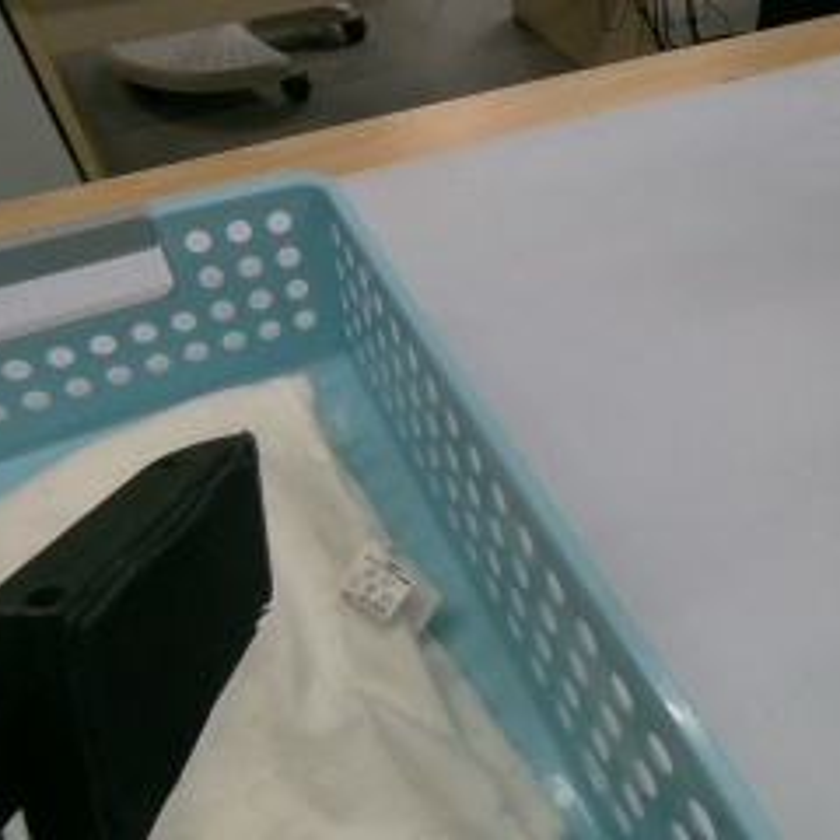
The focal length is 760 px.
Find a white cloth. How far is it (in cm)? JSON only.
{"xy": [355, 747], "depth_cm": 20.4}
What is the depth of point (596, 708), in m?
0.188
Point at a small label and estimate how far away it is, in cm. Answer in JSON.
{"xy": [376, 582], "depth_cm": 22.7}
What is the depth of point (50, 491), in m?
0.225
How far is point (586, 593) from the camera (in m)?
0.173
